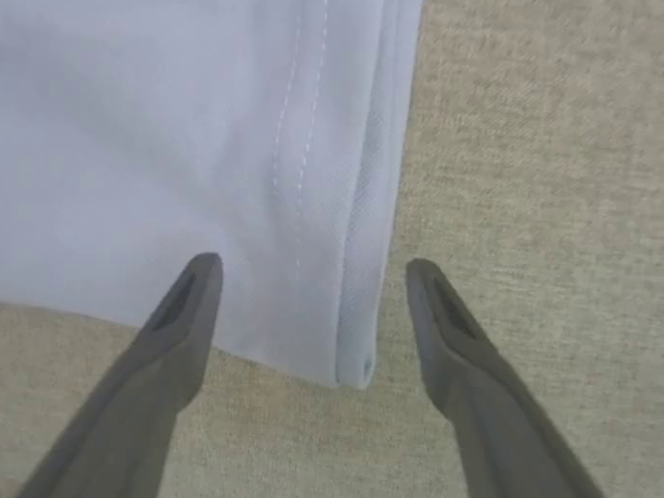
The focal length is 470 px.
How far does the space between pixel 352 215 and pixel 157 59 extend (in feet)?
0.200

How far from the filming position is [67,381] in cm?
13.8

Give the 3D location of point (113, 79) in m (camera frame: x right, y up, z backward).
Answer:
(-0.054, 0.042, -0.112)

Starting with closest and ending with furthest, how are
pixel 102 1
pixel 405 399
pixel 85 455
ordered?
pixel 85 455
pixel 102 1
pixel 405 399

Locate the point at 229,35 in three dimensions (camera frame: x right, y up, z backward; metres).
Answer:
(-0.024, 0.051, -0.110)

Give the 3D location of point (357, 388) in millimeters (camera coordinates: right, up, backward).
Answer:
(7, -38, -132)

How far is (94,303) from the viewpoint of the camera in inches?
5.17

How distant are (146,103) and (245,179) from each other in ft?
0.104

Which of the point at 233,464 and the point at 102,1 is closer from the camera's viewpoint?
the point at 102,1

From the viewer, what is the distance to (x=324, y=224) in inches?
4.36

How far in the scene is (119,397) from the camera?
70 mm

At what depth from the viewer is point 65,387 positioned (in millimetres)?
138

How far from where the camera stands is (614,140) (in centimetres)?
11.6

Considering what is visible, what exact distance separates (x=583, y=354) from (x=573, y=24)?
80 mm

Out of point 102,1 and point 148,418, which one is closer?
point 148,418

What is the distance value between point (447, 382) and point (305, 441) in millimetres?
66

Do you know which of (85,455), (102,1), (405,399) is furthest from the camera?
(405,399)

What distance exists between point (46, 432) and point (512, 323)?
0.139 m

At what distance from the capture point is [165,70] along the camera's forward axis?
111mm

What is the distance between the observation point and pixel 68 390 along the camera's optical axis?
138 millimetres

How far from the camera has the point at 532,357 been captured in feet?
0.411

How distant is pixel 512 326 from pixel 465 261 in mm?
20

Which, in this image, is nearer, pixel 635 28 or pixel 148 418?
pixel 148 418
